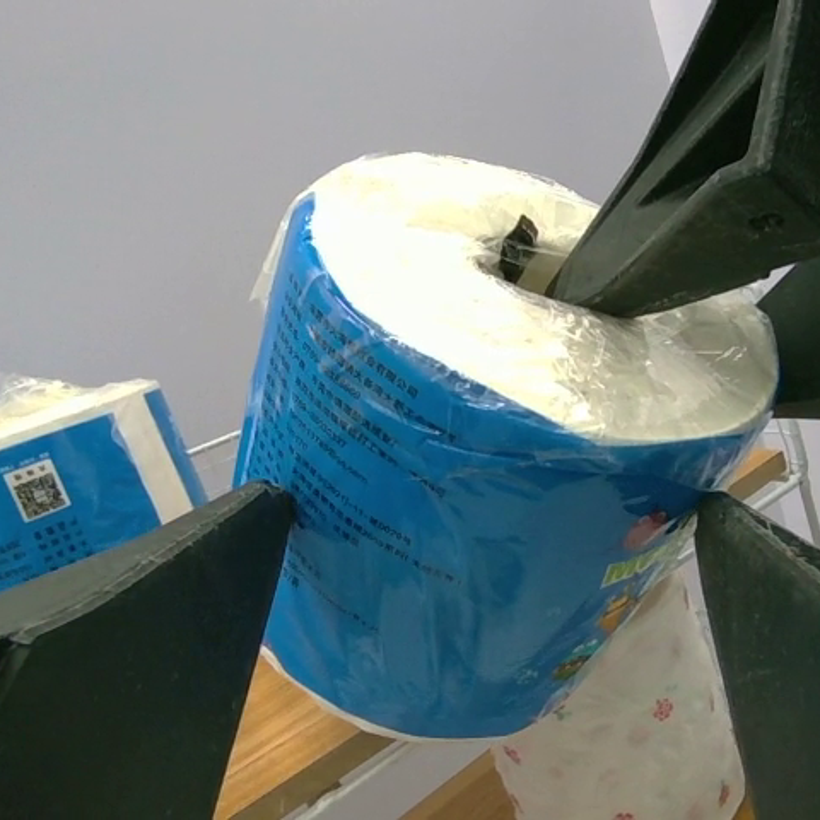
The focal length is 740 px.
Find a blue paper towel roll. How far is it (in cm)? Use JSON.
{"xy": [494, 431], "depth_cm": 11.7}
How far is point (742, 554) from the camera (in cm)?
11.9
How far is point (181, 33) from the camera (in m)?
0.444
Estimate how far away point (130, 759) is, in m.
0.090
